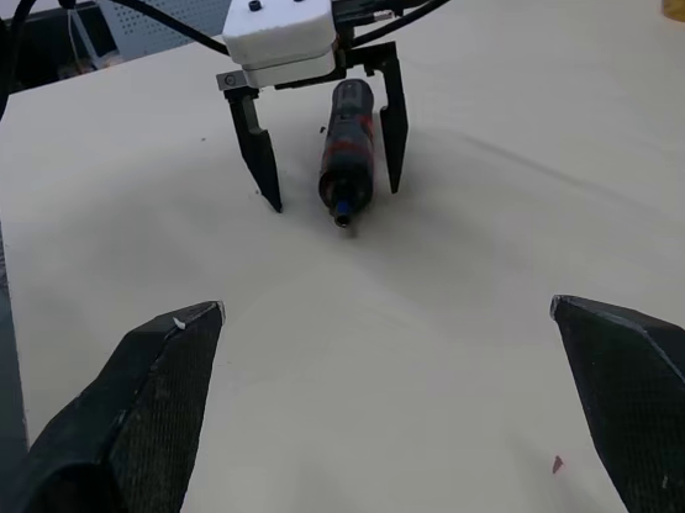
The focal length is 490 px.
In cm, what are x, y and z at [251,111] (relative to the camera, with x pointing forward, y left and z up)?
(28.6, 5.3, 8.5)

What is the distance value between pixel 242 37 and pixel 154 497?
0.193 m

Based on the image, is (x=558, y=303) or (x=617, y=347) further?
(x=558, y=303)

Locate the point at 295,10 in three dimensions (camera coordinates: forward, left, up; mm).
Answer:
(211, 20, 106)

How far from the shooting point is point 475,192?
11.87 inches

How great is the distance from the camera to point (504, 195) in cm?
29.5

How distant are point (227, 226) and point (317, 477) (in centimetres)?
18.2

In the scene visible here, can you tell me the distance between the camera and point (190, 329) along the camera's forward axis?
82 mm

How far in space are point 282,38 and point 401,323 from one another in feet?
0.447

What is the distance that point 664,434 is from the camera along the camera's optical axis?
6.6 centimetres

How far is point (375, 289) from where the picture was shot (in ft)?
0.808

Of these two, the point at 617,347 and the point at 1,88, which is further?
the point at 1,88

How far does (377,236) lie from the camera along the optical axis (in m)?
0.282

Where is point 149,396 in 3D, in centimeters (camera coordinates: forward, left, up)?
(6.5, 2.6, -1.9)

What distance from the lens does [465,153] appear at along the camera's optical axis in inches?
13.31

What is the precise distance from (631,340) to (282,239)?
0.230 meters

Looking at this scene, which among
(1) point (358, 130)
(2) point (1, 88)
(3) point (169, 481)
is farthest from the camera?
(1) point (358, 130)

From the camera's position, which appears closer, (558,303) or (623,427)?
(623,427)

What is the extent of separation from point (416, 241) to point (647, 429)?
20.5 cm

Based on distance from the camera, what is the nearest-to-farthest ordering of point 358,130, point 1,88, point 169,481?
point 169,481
point 1,88
point 358,130

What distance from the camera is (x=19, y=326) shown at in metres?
0.264

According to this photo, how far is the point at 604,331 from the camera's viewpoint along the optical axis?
83 mm

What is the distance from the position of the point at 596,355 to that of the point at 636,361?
0.012 meters
